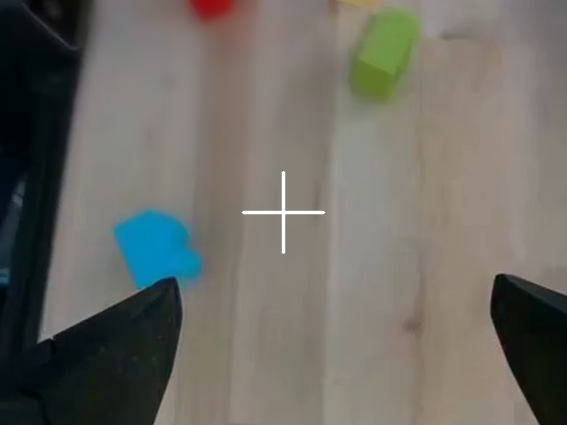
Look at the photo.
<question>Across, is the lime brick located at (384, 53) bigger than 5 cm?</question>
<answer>No</answer>
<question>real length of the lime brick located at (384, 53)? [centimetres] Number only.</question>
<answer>4.4</answer>
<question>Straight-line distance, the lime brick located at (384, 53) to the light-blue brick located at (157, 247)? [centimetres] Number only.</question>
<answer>13.6</answer>
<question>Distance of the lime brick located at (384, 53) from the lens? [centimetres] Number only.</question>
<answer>20.9</answer>
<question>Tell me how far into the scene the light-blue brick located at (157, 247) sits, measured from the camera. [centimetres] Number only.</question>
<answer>19.7</answer>
